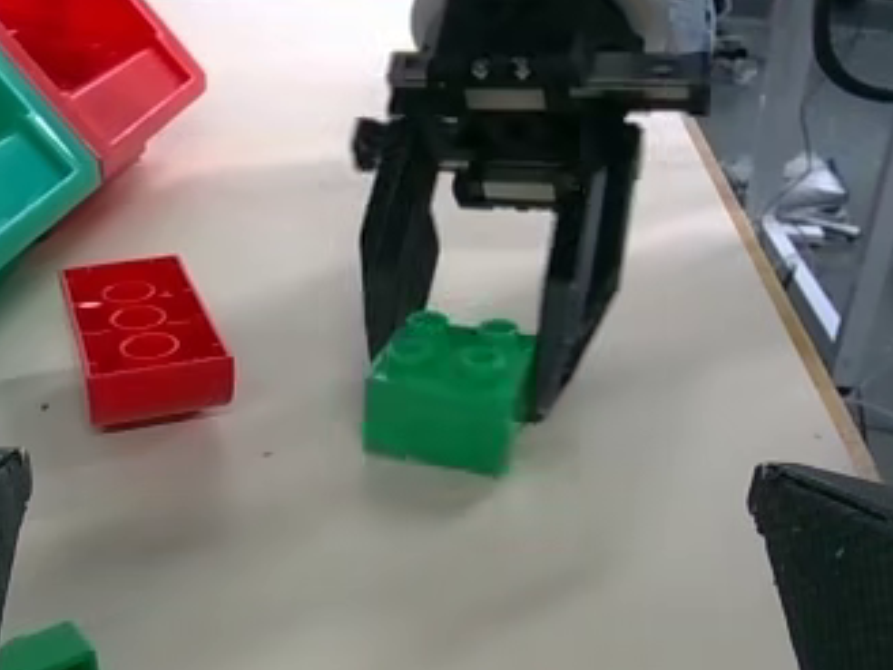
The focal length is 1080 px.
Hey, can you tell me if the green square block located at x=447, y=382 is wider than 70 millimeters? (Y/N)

N

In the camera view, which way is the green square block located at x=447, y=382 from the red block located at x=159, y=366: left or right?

Right

